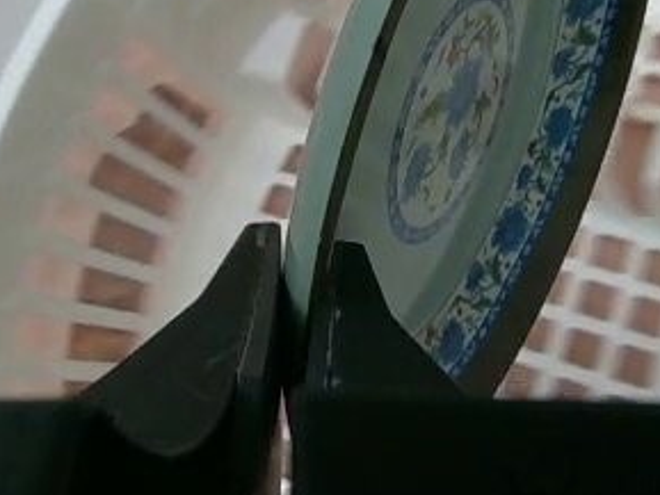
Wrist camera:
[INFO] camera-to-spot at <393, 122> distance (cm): 15.3
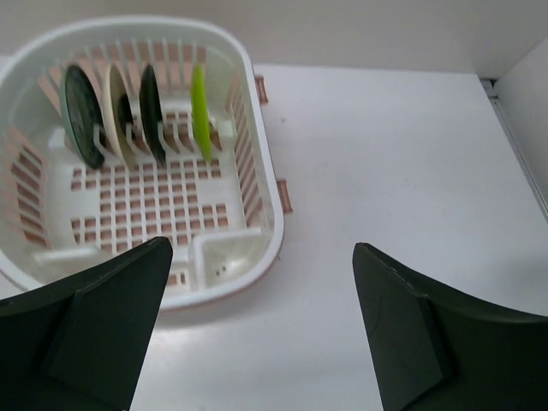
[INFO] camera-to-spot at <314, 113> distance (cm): 67.7
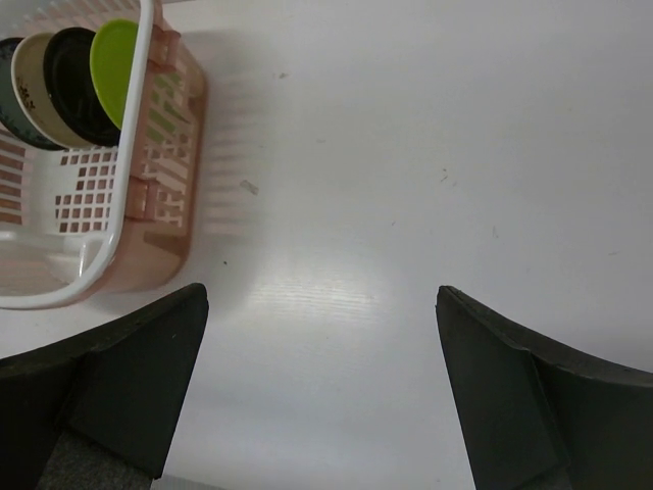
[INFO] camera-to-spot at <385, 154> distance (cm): 51.0
